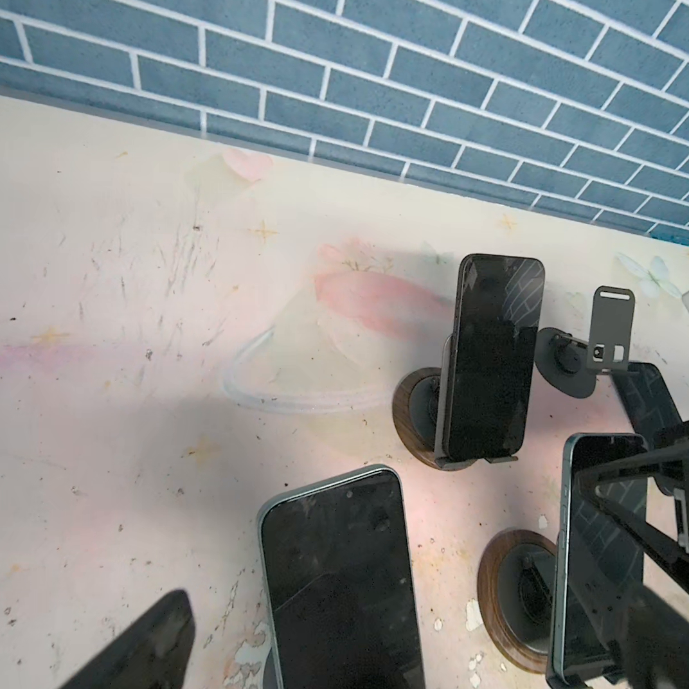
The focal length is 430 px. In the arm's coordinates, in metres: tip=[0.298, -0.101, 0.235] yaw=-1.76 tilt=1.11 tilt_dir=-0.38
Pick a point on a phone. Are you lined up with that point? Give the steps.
Phone: at (331, 530)
Spot straight below the gripper: (295, 646)
Offset right in the image ≈ 0.007 m
Offset up in the image ≈ 0.041 m
Image right, in the arm's axes = (cos(yaw), sin(yaw)) = (cos(-1.76), sin(-1.76)) = (-0.188, -0.982)
Image up, in the arm's axes = (-sin(yaw), cos(yaw)) = (0.982, -0.188)
Move = offset right × image right + offset up × image up = 0.007 × (-0.188, -0.982) + 0.041 × (0.982, -0.188) = (0.039, -0.015) m
New position = tip + move = (0.298, -0.101) + (0.039, -0.015) = (0.337, -0.116) m
Length of the move = √(0.039² + (-0.015)²) = 0.042 m
Lined up (within 0.02 m)? 0.042 ≥ 0.02, so no
